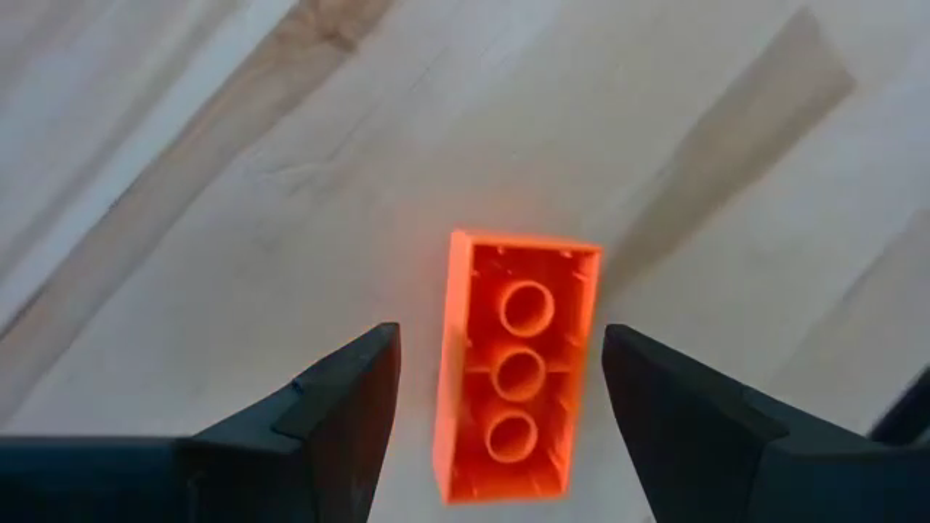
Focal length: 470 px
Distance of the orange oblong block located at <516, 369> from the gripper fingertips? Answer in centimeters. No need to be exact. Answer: 1
